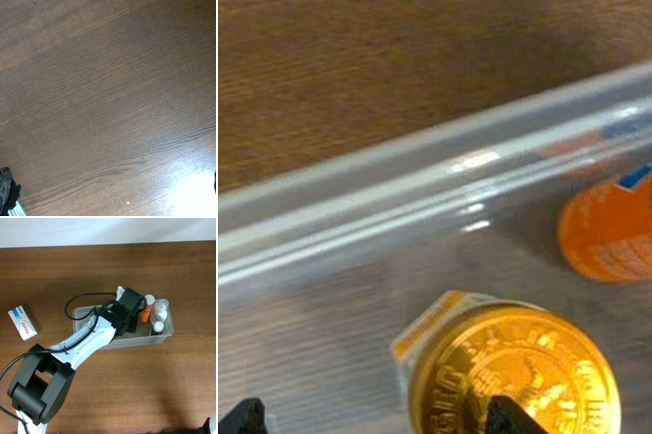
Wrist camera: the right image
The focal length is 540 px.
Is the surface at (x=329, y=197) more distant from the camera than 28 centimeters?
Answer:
no
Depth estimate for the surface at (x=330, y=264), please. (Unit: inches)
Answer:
6.2 inches
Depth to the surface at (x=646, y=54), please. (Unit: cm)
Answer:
17.9 centimeters
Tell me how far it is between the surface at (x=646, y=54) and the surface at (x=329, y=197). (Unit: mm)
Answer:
110 millimeters
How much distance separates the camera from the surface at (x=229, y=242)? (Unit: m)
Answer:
0.152 meters
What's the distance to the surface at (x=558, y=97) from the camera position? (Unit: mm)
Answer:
173 millimeters
